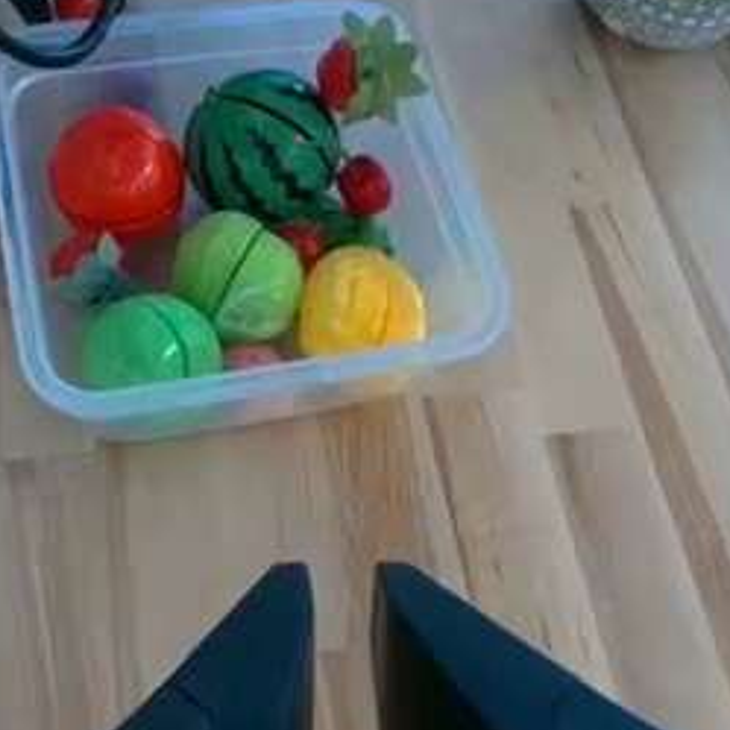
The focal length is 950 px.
In reality, the red tomato is 2.2 inches wide.
A string stretched from the red tomato at (115,171) to the striped watermelon at (268,136) would measure 2.7 inches.
The z-distance from the camera to the striped watermelon is 15.0 inches.
